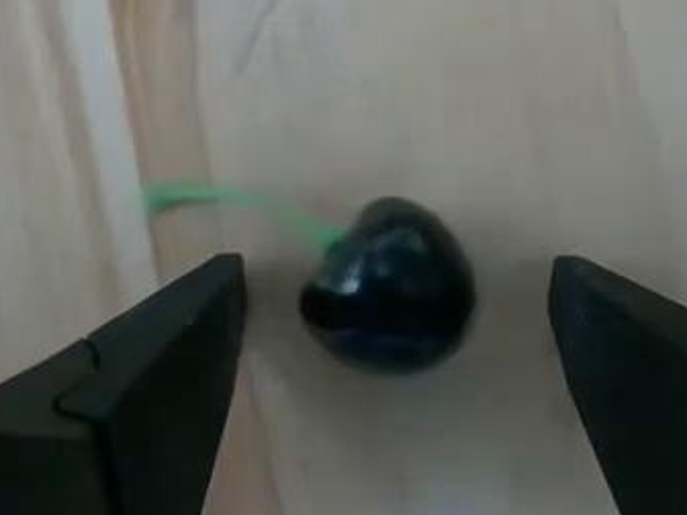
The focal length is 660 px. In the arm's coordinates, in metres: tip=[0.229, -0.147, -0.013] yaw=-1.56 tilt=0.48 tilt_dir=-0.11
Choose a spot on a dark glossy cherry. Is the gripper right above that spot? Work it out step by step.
Dark glossy cherry: pixel (389, 295)
Where the gripper would land: (412, 291)
Gap right in the image ≈ -0.005 m
Gap up in the image ≈ 0.000 m
Image right, in the arm's axes = (cos(yaw), sin(yaw)) = (cos(-1.56), sin(-1.56)) = (0.011, -1.000)
Image up, in the arm's axes = (-sin(yaw), cos(yaw)) = (1.000, 0.011)
Move = gap right × image right + gap up × image up = -0.005 × (0.011, -1.000) + 0.000 × (1.000, 0.011) = (0.000, 0.005) m
New position = tip + move = (0.229, -0.147) + (0.000, 0.005) = (0.229, -0.142) m
Distance to move = √(0.000² + 0.005²) = 0.005 m
Lined up (within 0.02 m)? 0.005 < 0.02, so yes
